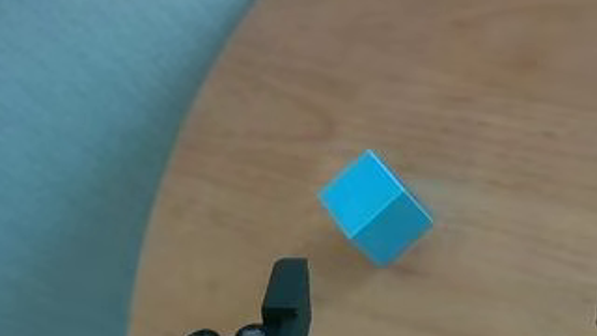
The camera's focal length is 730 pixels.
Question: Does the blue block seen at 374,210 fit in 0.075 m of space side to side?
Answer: yes

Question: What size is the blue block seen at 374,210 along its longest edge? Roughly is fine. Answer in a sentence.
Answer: At its longest, the blue block seen at 374,210 measures roughly 0.04 m.

